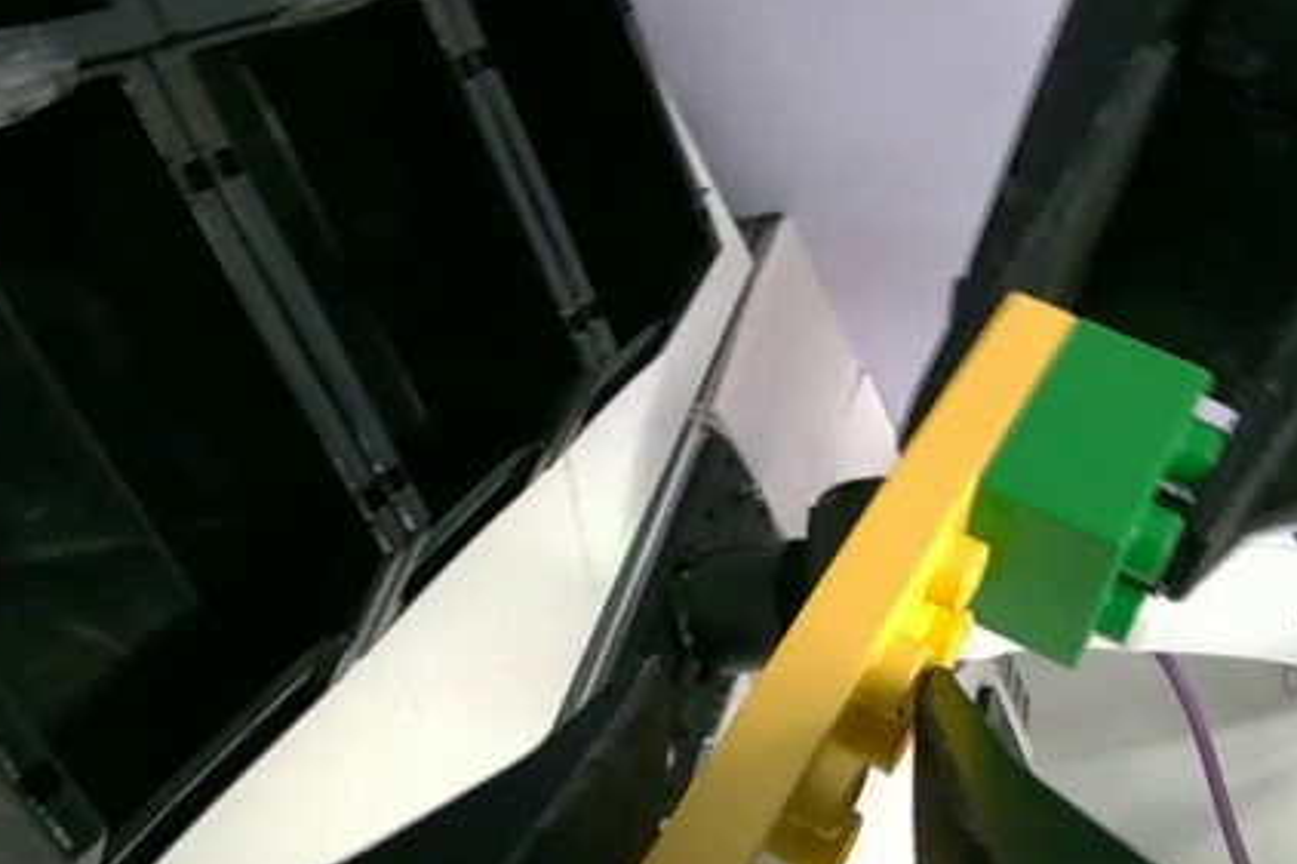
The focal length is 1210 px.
Q: Keeping the green lego near (1071, 518) where it is, which way must the yellow lego plate near (763, 816) be moved to reach it, right or left?
A: right
Q: Which direction in the image, down or up, should the yellow lego plate near (763, 816) be moved toward the green lego near (1071, 518)?
A: up
Q: Given a 2 inches finger opening, is the green lego near (1071, 518) too wide? True or false?
A: false
